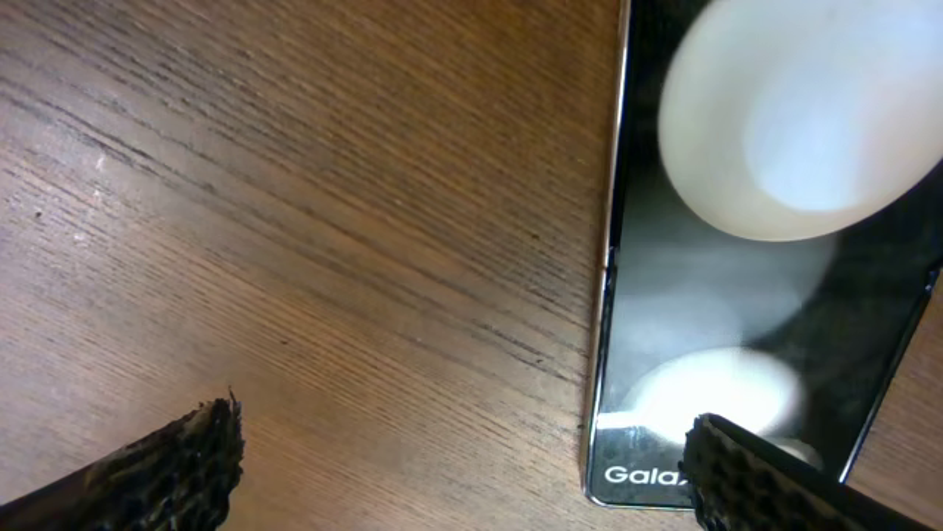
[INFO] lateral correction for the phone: Right: 68 mm
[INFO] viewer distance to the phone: 113 mm
